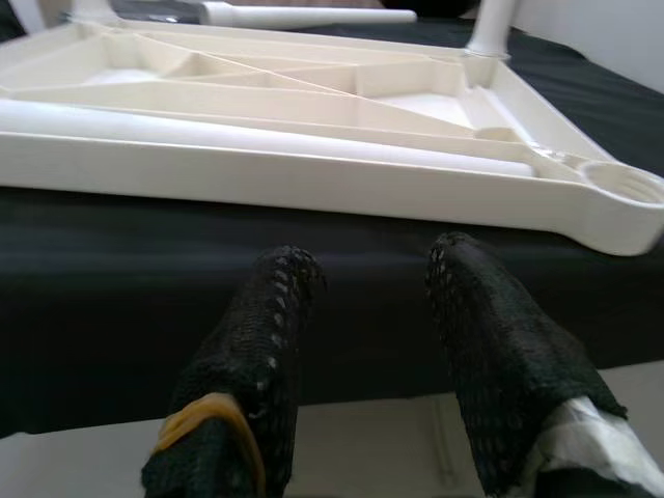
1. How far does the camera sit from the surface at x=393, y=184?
239 millimetres from the camera.
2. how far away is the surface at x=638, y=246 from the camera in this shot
Looks like 233 millimetres.
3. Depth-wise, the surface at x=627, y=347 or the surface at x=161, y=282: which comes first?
The surface at x=161, y=282 sits closer.
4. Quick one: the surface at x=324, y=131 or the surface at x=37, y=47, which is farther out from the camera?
The surface at x=37, y=47 is the more distant one.
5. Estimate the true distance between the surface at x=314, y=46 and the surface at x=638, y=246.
Approximately 371 millimetres.
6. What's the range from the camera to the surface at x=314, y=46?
Close to 466 millimetres.
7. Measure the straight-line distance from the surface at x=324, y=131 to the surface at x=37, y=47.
I'd say 328 millimetres.
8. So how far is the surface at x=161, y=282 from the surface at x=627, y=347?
The distance is about 285 millimetres.
